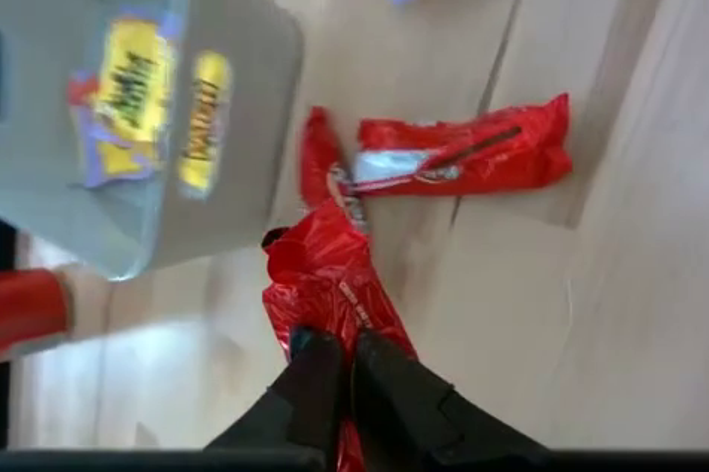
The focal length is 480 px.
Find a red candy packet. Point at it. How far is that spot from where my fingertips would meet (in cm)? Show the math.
Where the fingertips would meet: pixel (346, 349), depth: about 11.0 cm
Red candy packet: pixel (492, 155), depth: about 17.3 cm
Forward = object depth - fingertip depth = 17.3 - 11.0 = 6.3 cm
Right of the fingertips: about 5.8 cm
Down from the fingertips: about -5.8 cm
Total distance = sqrt(forward^2 + right^2 + down^2) = sqrt(6.3^2 + 5.8^2 + (-5.8)^2) = 10.3 cm
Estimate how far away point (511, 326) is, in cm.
19.0
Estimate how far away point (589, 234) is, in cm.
17.2
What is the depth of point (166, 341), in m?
0.314
